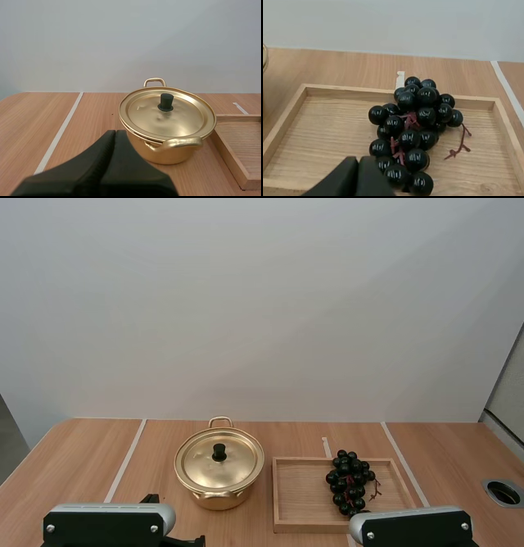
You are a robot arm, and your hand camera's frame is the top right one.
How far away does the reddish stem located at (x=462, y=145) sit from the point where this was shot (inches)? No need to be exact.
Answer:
approximately 12 inches
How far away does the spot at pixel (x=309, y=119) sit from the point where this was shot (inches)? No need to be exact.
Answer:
approximately 12 inches
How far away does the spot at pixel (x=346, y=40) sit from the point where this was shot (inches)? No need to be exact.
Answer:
approximately 19 inches
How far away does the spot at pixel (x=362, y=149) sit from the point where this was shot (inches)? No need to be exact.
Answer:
approximately 11 inches
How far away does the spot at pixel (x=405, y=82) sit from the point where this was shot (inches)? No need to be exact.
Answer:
approximately 13 inches
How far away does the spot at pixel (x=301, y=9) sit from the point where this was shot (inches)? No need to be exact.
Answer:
approximately 17 inches
